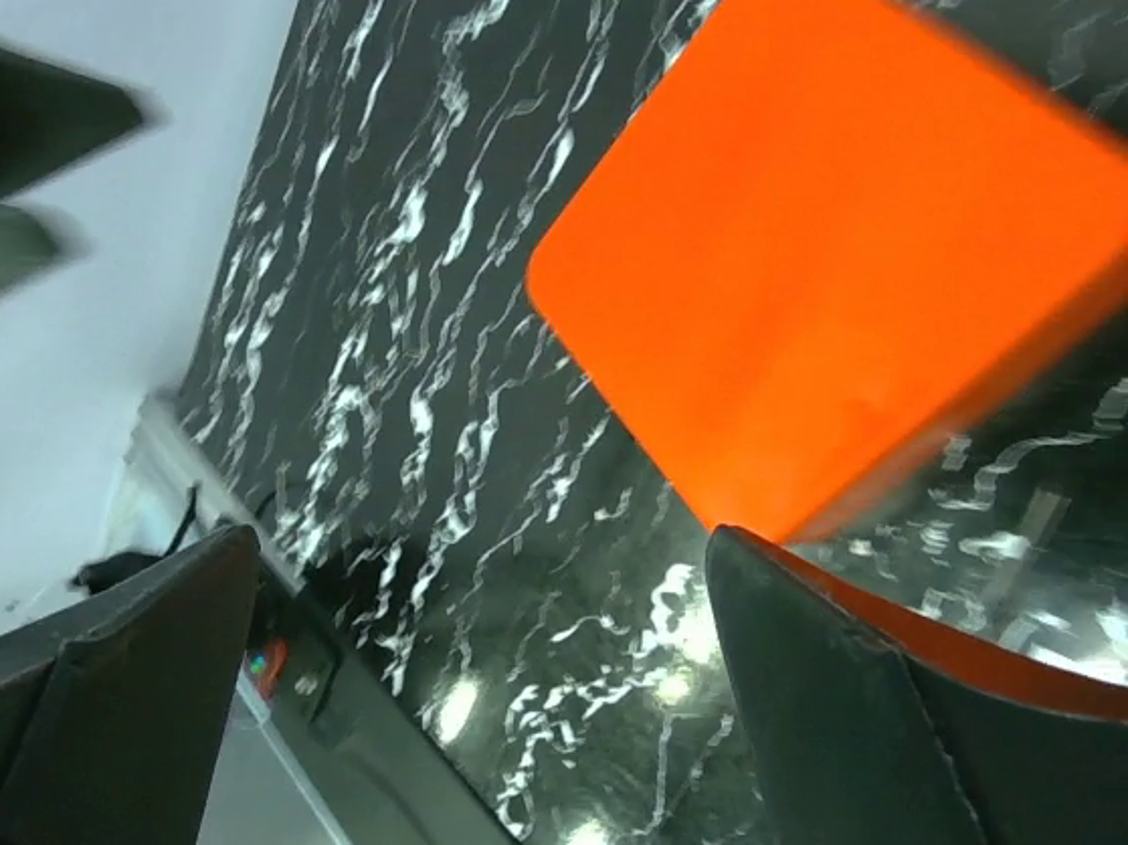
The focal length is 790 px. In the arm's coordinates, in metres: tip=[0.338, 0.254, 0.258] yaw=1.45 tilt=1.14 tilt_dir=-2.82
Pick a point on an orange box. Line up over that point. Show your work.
Orange box: pixel (848, 229)
Spot straight below the gripper: (900, 522)
Error right in the picture: about 0.007 m, ignoring height (the point only appears left of the landing spot because of the viewpoint)
Error up in the picture: about 0.107 m
Picture right, in the arm's axes = (cos(yaw), sin(yaw)) = (cos(1.45), sin(1.45)) = (0.121, 0.993)
Picture up, in the arm's axes = (-sin(yaw), cos(yaw)) = (-0.993, 0.121)
Move = error right * picture right + error up * picture up = 0.007 * (0.121, 0.993) + 0.107 * (-0.993, 0.121) = (-0.105, 0.020) m
New position = tip + move = (0.338, 0.254) + (-0.105, 0.020) = (0.233, 0.274) m
Distance to move = sqrt((-0.105)^2 + 0.020^2) = 0.107 m
Lined up before moving (within 0.02 m)? 0.107 >= 0.02, so no
